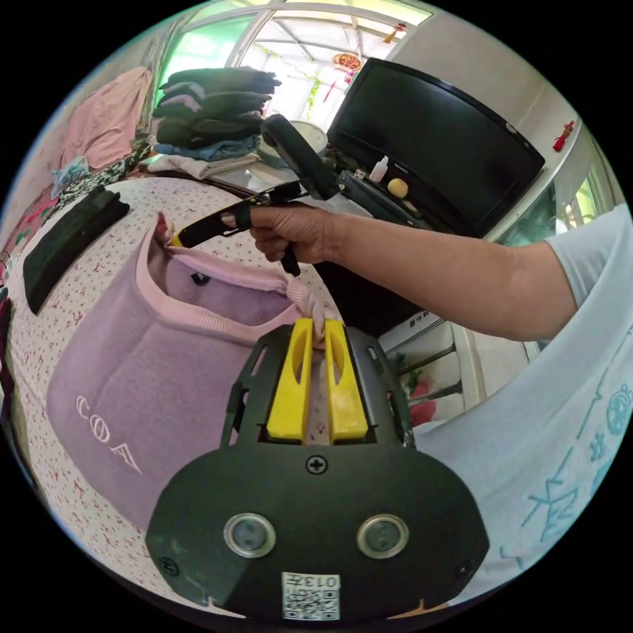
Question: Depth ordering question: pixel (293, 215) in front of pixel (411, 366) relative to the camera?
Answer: Yes.

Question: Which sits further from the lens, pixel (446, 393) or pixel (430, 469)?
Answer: Pixel (446, 393).

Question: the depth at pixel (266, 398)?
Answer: 7.0 centimetres.

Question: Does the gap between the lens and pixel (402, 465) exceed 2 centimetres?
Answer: Yes.

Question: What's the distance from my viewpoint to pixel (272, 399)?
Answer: 7.2 centimetres.

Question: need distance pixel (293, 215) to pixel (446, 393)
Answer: 71.3 centimetres.

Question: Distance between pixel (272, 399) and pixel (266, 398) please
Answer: 0.3 centimetres.

